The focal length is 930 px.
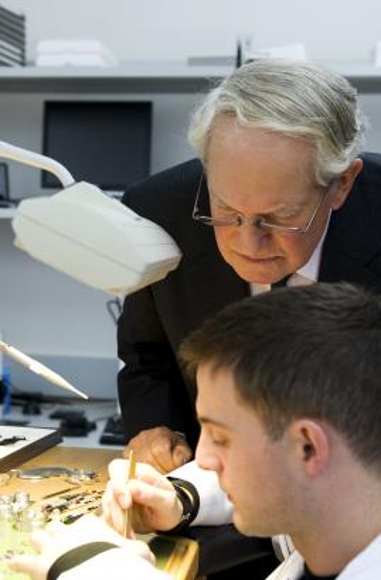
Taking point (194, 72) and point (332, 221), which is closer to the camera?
point (332, 221)

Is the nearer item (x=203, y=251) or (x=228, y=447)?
(x=228, y=447)

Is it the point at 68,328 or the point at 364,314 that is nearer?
the point at 364,314

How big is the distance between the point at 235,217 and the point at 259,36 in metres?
2.23

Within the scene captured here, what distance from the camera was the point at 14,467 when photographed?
1.77 metres

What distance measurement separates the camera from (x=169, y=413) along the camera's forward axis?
6.13 ft

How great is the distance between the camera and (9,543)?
4.21ft

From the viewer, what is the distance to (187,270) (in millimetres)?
1741

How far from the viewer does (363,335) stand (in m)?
1.00

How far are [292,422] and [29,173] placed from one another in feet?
8.92

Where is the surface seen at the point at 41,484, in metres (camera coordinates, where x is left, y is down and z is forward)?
(0.27, 0.35, 1.64)

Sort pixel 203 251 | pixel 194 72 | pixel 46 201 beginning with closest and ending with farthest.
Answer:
pixel 46 201
pixel 203 251
pixel 194 72

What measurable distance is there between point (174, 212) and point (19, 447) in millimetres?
559

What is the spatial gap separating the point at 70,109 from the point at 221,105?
216 centimetres

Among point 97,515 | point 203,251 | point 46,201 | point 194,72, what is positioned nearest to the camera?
point 46,201

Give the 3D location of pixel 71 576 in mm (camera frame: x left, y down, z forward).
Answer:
(121, 293, 934)

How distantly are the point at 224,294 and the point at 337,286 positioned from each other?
67cm

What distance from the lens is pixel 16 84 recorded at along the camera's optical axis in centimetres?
336

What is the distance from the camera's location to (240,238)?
4.35 ft

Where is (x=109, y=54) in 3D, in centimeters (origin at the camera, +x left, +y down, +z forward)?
(28, -80, 324)

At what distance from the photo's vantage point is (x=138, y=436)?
1.68m

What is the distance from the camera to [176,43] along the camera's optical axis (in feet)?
11.3

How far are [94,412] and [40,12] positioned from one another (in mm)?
1488
